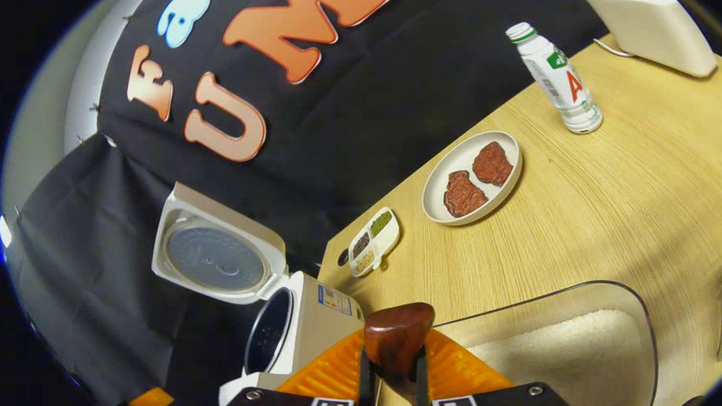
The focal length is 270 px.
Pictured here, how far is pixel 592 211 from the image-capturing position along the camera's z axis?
22.3 cm

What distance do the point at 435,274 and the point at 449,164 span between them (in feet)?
0.884

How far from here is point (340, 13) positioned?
1.585ft

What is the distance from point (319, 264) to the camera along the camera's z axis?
106.8 centimetres

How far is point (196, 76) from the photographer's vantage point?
61.3 cm

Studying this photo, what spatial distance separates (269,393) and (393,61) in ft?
2.312

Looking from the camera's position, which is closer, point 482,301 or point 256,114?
point 482,301

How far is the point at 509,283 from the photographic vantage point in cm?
27.3

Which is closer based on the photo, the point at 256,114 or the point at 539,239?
the point at 539,239

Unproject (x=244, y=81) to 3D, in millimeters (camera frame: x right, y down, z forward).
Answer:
(-334, -383, 637)

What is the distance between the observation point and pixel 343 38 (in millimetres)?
539

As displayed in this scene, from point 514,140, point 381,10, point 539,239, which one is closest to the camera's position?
point 539,239

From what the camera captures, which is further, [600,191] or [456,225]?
[456,225]

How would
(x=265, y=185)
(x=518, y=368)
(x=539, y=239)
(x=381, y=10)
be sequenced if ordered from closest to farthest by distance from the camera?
1. (x=518, y=368)
2. (x=539, y=239)
3. (x=381, y=10)
4. (x=265, y=185)

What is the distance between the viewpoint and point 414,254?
0.481 metres

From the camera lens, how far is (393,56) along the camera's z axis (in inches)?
22.38

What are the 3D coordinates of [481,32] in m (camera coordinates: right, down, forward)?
(0.270, -0.471, 0.474)

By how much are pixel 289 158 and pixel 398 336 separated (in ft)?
2.772

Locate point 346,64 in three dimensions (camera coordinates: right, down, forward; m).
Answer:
(-0.046, -0.394, 0.597)

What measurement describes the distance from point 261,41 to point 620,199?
0.792 metres

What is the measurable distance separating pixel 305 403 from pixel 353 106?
735mm

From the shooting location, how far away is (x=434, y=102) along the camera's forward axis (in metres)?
0.654

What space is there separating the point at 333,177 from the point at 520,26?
0.770m
